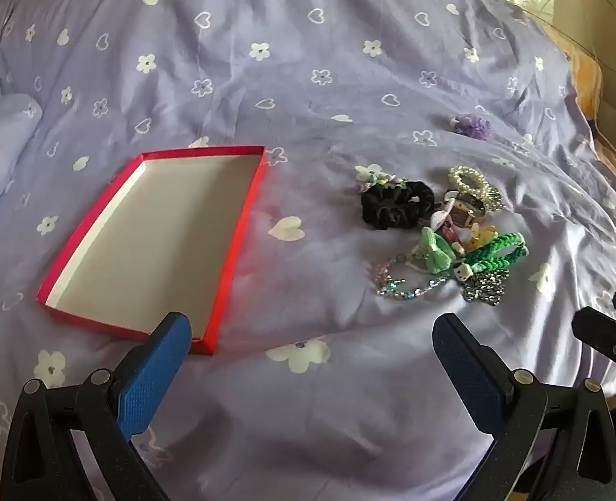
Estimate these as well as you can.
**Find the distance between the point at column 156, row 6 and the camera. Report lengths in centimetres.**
approximately 36.3 centimetres

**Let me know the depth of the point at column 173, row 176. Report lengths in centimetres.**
approximately 37.4 centimetres

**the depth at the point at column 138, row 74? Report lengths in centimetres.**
approximately 43.4 centimetres

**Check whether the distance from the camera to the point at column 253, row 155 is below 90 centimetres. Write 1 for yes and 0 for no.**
1

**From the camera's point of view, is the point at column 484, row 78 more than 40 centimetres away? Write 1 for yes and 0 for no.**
1

